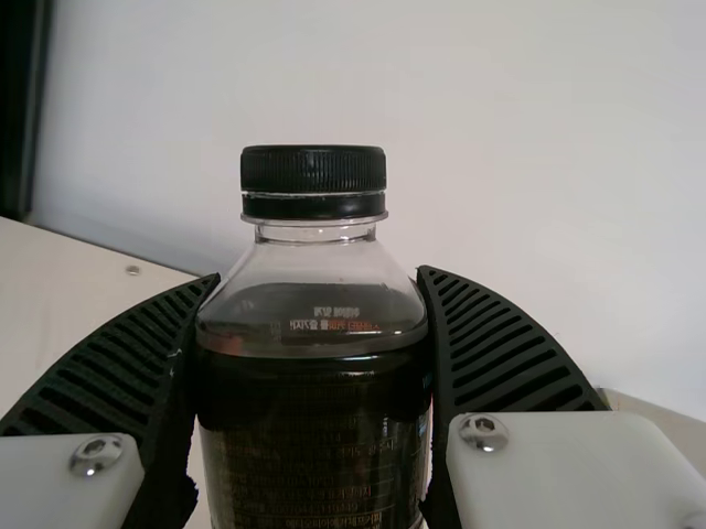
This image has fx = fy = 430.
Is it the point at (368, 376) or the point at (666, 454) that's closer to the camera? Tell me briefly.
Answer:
The point at (666, 454), I think.
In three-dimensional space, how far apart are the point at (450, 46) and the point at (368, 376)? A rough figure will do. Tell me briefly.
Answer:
About 41 centimetres apart.
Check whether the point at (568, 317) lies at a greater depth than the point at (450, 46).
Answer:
Yes.
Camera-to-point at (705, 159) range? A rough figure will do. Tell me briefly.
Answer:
Close to 49 centimetres.
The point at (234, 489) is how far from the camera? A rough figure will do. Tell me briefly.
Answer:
The camera is 9 centimetres from the point at (234, 489).
